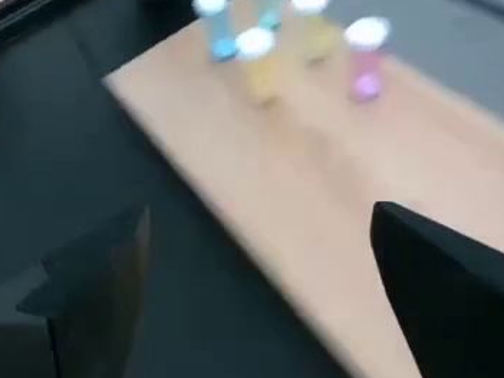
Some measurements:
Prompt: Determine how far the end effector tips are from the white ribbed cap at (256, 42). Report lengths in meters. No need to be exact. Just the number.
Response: 0.26

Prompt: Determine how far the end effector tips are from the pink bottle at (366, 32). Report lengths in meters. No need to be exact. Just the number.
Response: 0.27

